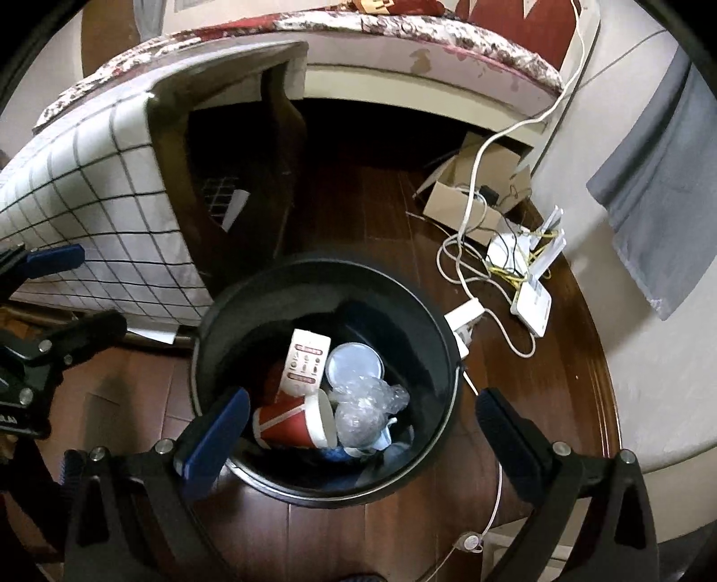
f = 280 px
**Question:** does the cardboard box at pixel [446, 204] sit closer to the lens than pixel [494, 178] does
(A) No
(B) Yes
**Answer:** (B) Yes

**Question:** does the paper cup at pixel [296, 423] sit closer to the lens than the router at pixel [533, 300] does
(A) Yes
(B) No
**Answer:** (A) Yes

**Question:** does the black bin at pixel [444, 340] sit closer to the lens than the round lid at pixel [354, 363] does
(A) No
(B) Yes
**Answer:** (B) Yes

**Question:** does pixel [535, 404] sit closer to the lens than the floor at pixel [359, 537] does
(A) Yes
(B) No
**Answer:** (B) No

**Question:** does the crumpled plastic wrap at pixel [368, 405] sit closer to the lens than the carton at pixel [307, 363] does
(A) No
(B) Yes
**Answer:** (B) Yes

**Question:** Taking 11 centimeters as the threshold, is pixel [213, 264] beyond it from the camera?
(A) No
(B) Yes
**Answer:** (B) Yes

